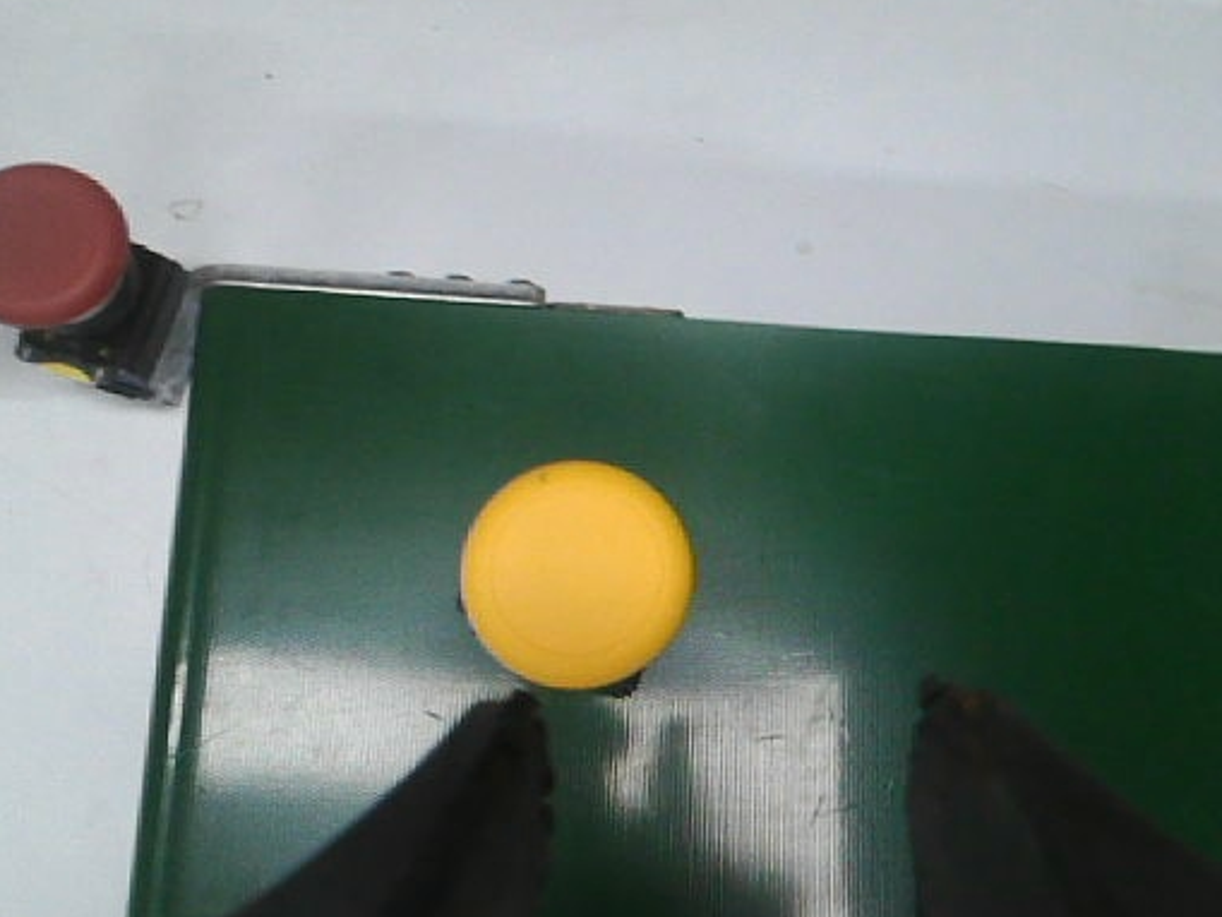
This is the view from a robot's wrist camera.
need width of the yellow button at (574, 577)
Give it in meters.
0.038 meters or so.
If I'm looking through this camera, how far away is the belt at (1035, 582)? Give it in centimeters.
I'd say 28.2 centimeters.
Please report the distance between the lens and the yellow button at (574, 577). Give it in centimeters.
About 18.8 centimeters from the camera.
